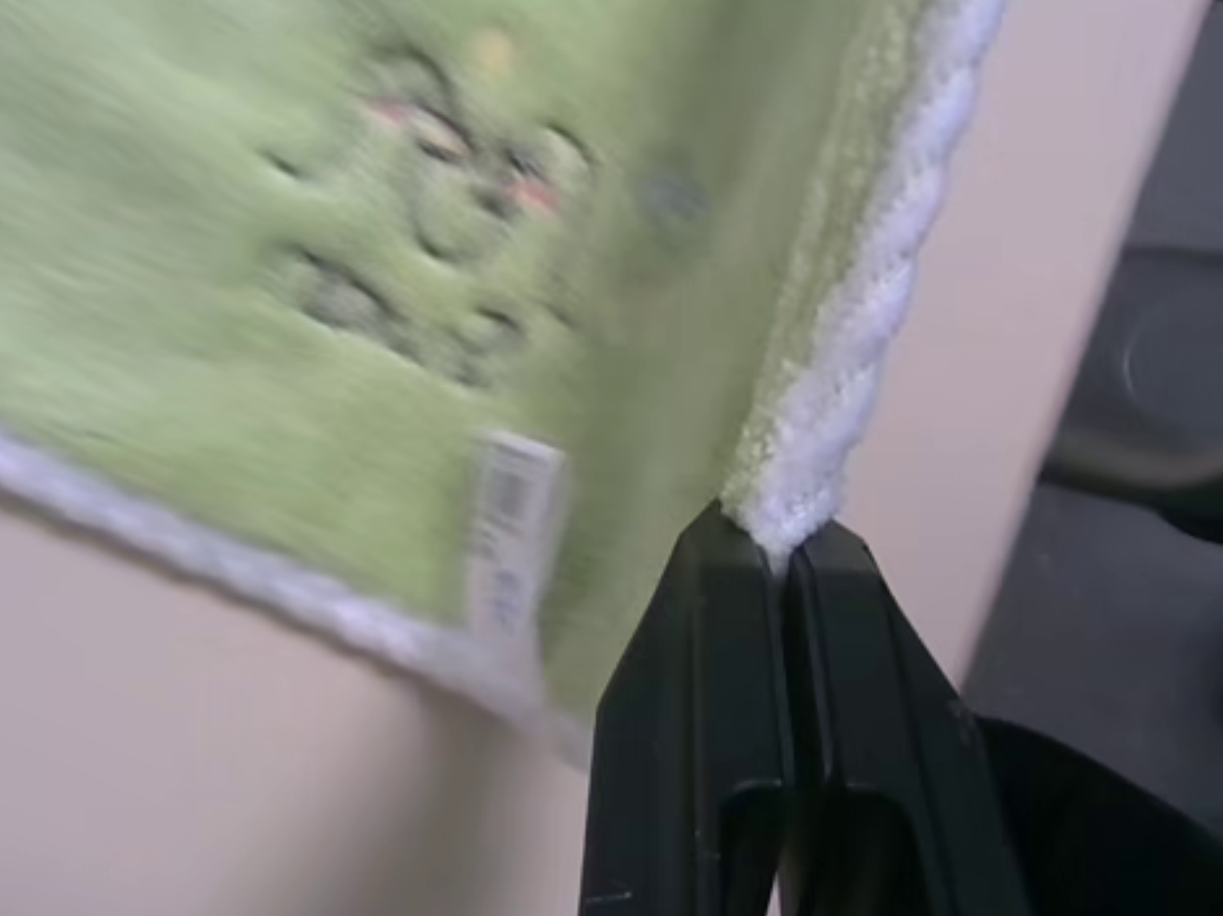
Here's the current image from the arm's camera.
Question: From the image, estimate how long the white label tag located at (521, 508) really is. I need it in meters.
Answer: About 0.039 m, I think.

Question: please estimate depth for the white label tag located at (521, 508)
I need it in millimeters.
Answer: About 175 mm.

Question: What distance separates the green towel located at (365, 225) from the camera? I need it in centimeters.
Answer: It's 16.6 cm away.

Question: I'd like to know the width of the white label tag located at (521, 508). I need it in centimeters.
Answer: I'd estimate 1.5 cm.

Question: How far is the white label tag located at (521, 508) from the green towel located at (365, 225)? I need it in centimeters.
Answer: approx 5.3 cm

